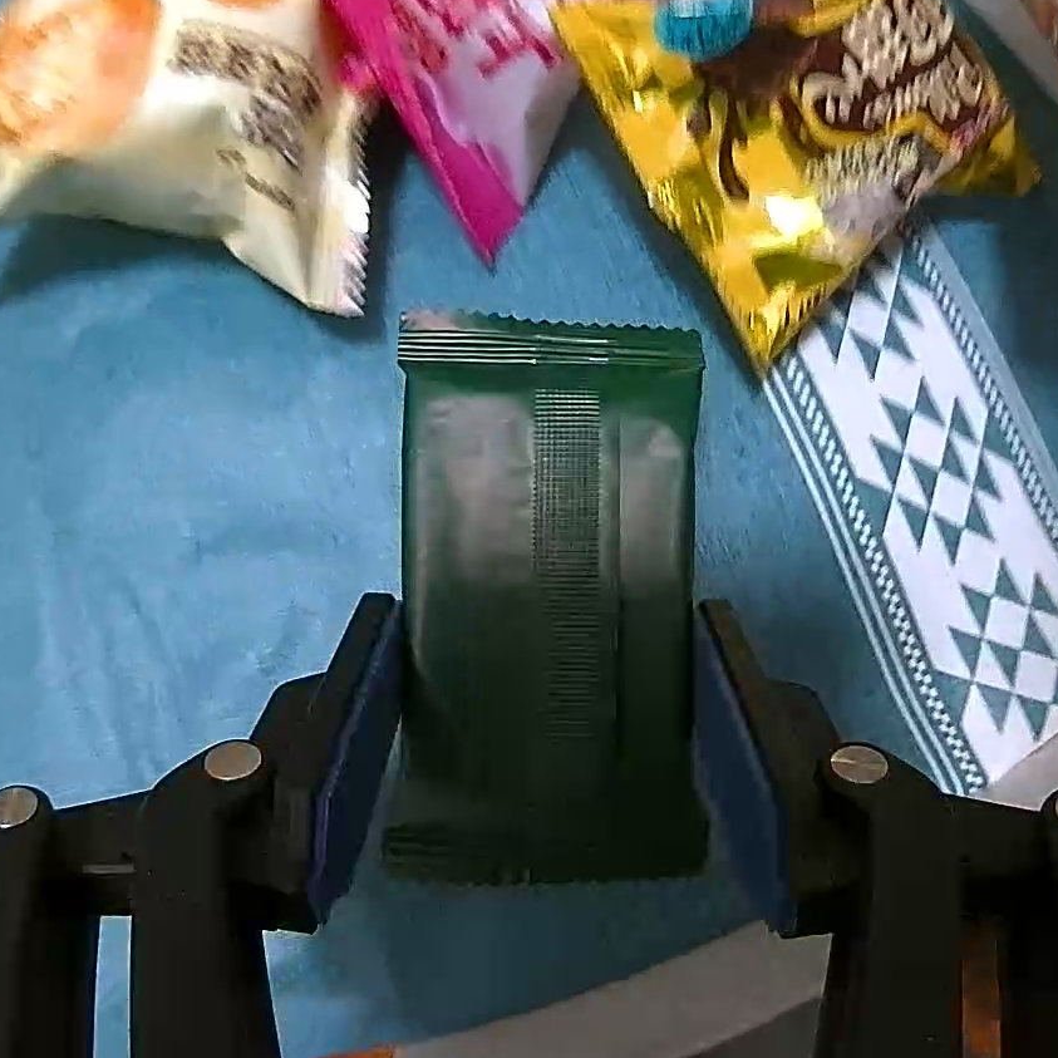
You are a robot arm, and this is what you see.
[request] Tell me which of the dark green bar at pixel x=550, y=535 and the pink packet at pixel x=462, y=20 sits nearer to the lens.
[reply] The dark green bar
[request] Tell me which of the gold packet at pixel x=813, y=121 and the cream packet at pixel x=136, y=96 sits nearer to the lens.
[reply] The cream packet
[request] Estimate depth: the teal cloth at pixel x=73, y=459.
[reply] About 6.1 inches
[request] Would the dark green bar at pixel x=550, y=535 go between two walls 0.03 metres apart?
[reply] No
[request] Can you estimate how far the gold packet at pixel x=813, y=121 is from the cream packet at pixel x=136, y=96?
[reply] About 5.4 inches
